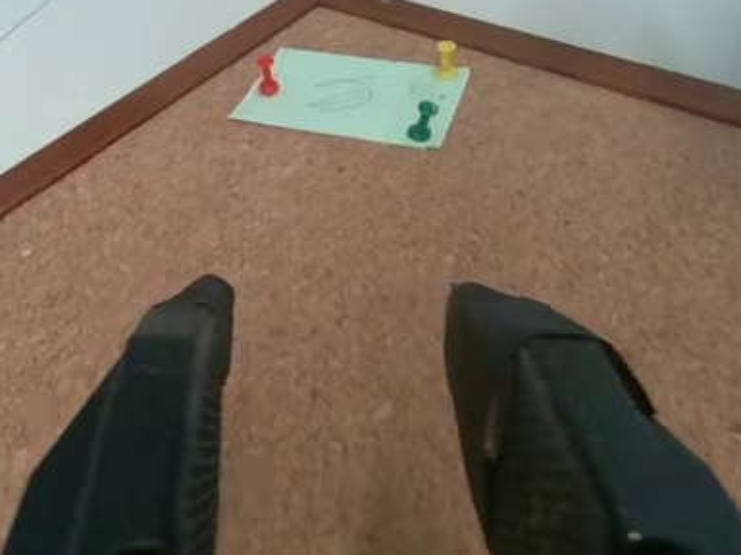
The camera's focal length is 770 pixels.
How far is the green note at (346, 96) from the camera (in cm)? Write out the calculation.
Actual size ≈ 7.5 cm
Endpoints: (250, 86), (457, 109)
Apparent size = √((457 − 250)² + (109 − 86)²) = 208 px
Depth = focal length × actual size ÷ apparent size = 770 × 7.5 ÷ 208 = 27.8 cm
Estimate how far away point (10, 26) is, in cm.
39.0
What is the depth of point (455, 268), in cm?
20.7
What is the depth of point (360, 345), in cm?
19.1
